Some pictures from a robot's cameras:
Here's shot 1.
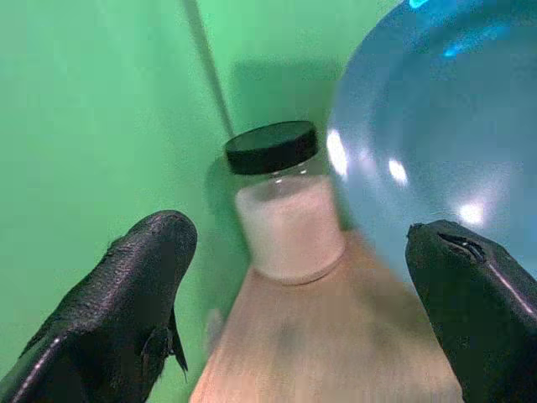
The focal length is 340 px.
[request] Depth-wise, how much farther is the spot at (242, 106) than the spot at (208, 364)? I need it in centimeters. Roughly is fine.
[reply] 12 cm
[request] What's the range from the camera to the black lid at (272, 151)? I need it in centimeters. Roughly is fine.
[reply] 33 cm
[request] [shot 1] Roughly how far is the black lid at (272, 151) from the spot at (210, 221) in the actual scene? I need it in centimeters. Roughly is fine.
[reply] 10 cm
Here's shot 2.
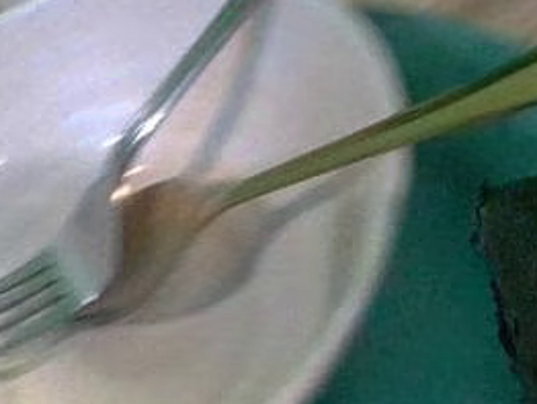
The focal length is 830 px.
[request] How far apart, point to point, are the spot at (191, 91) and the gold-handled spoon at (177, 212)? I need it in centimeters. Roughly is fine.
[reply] 3 cm
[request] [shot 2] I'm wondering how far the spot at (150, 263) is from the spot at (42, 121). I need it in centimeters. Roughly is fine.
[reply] 5 cm
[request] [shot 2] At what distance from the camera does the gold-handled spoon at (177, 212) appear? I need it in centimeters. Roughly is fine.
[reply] 22 cm
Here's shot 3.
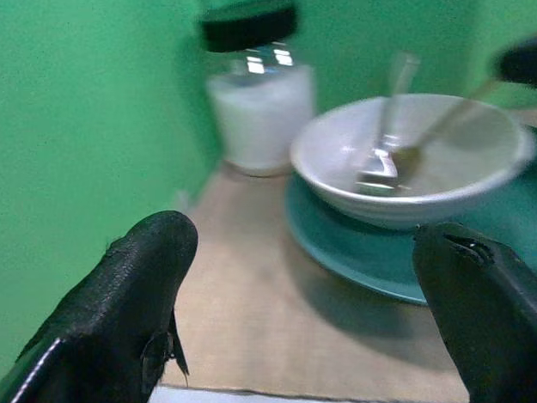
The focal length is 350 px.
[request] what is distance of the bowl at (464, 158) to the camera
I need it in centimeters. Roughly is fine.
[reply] 27 cm
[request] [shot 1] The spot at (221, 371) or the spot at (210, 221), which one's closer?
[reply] the spot at (221, 371)
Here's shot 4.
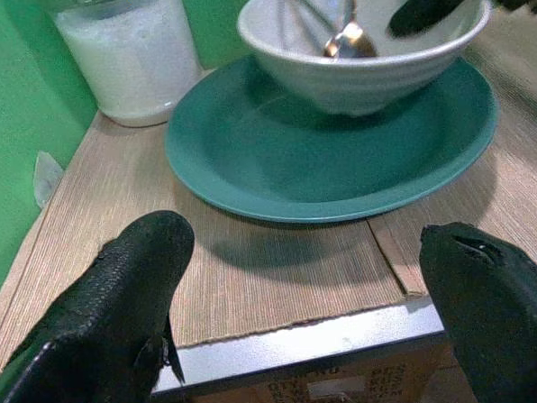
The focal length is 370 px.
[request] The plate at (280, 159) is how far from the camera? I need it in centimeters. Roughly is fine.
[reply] 27 cm
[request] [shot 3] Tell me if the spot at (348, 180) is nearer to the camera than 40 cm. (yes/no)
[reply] yes
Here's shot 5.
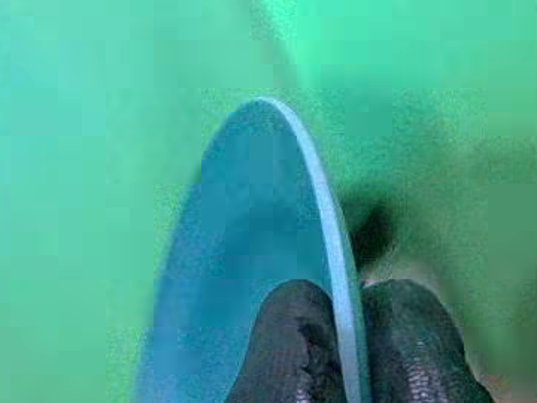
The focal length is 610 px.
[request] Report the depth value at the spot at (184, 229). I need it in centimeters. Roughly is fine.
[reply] 22 cm
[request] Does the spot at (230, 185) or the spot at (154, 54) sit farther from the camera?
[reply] the spot at (154, 54)
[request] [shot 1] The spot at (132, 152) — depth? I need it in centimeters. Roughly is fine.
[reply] 28 cm
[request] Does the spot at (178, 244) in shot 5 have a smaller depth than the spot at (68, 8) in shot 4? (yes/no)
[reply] yes
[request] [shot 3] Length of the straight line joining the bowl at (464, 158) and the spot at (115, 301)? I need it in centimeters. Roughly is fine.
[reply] 28 cm
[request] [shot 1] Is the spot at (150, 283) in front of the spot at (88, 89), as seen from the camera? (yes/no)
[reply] yes
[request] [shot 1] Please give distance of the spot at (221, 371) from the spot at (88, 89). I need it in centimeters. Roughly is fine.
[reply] 25 cm
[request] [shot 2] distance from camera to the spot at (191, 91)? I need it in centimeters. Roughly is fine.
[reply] 21 cm
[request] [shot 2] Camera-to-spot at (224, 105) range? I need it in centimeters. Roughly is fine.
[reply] 21 cm
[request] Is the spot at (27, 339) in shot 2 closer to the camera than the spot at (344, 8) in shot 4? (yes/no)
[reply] yes
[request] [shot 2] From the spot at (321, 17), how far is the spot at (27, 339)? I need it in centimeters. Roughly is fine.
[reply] 11 cm
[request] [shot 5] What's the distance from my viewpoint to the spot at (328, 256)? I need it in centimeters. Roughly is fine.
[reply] 8 cm
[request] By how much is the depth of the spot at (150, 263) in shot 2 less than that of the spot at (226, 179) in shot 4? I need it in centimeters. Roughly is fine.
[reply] 3 cm
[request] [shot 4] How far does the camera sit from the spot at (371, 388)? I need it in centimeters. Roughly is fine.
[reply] 67 cm
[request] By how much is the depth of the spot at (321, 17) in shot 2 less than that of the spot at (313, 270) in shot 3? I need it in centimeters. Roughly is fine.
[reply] 7 cm
